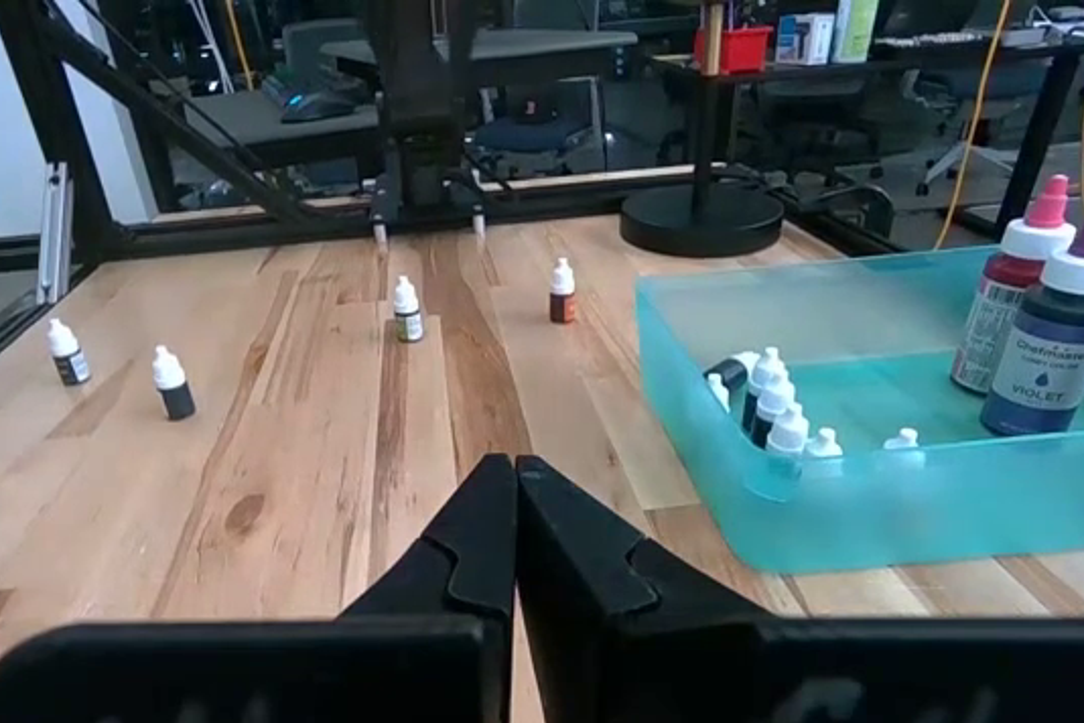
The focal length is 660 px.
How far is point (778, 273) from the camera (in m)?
0.40
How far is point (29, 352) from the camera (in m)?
0.54
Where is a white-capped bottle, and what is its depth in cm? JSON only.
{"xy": [63, 344], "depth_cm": 46.6}
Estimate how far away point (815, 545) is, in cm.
26.4
